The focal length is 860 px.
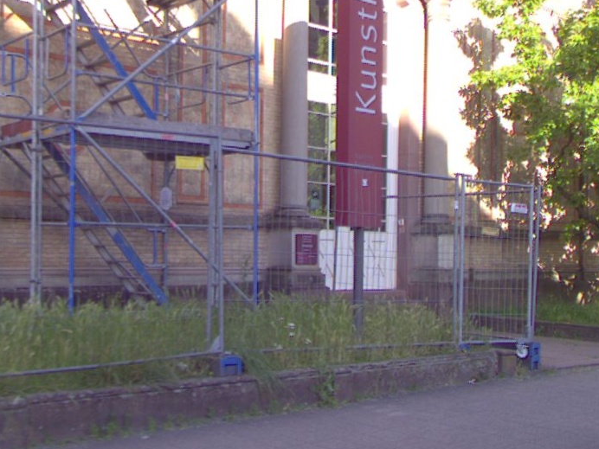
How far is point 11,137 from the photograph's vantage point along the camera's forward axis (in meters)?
9.59

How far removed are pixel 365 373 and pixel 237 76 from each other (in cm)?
609

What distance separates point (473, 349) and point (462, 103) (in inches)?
319

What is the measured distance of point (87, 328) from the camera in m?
6.99

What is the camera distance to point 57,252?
1095 cm

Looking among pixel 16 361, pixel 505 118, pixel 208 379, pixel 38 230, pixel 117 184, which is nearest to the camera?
pixel 16 361

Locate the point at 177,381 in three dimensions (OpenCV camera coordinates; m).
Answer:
(-0.99, 1.21, 6.81)

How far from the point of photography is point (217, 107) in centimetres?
1287

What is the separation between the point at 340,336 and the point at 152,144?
342 centimetres

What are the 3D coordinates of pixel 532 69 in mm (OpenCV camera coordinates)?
(4105, -2645, 16052)

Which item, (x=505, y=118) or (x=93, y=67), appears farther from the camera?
(x=505, y=118)

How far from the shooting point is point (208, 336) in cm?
806

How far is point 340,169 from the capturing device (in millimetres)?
9898

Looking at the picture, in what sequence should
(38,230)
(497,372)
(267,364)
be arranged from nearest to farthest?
(267,364), (497,372), (38,230)

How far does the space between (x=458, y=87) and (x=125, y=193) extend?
7.76 metres

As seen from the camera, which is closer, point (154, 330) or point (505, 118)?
point (154, 330)

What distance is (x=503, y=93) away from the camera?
16.4 meters

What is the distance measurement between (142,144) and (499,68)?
26.0 feet

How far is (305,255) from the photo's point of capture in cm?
1323

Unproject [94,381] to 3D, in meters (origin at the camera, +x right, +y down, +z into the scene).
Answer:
(-1.57, 1.15, 6.41)

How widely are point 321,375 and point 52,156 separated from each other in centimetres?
418

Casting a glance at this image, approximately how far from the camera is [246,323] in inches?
377
